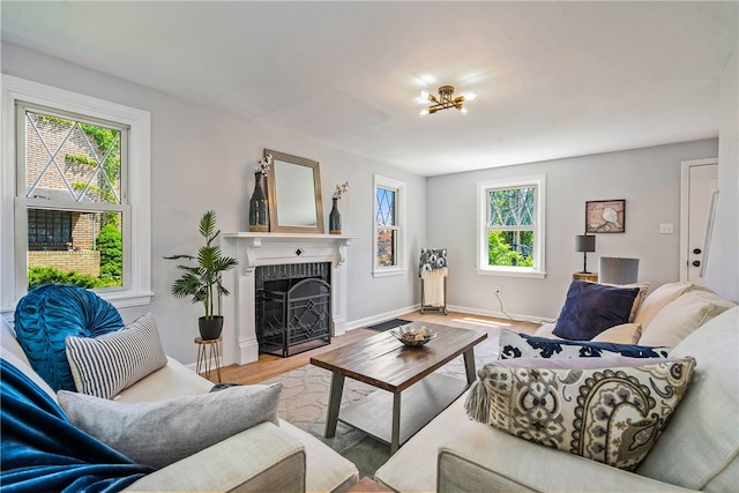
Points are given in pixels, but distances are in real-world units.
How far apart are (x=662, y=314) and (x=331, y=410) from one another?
5.76ft

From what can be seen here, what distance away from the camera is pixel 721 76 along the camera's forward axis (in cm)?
231

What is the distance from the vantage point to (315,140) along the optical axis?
3842 mm

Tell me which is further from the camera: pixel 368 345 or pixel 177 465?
pixel 368 345

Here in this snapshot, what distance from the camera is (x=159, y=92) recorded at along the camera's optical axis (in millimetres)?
2670

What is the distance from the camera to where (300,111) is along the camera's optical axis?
3002mm

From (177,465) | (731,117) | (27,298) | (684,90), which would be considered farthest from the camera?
(684,90)

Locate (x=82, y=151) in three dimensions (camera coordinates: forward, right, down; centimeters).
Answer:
(240, -205, -68)

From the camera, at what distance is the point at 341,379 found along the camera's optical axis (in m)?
1.96

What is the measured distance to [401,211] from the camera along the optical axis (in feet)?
17.5

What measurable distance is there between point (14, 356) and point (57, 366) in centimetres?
22

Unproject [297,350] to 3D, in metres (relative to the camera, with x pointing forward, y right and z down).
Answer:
(3.48, -0.75, 1.08)

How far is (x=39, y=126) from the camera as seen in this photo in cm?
221

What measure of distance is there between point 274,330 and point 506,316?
3.39 meters

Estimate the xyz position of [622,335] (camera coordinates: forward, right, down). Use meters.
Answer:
(1.84, 1.39, 0.49)

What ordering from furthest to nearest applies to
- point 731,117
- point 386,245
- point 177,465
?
point 386,245 > point 731,117 > point 177,465

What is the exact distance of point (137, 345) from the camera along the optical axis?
1.64 meters

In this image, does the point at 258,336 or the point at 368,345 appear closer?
the point at 368,345

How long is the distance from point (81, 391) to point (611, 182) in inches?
207

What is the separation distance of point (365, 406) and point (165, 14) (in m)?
2.49

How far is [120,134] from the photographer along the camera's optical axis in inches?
101

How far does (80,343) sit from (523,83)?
9.93 ft
